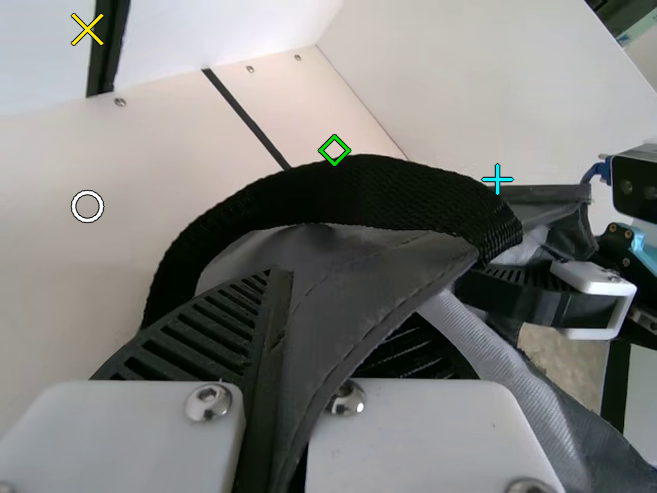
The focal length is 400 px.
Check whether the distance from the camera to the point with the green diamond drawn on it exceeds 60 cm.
Yes.
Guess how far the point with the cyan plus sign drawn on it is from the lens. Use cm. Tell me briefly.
I'd say 77 cm.
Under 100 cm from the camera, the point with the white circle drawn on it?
Yes.
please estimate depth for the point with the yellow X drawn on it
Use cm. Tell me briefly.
Estimated at 44 cm.
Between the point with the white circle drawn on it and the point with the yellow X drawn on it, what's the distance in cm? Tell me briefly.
Straight line: 20 cm.
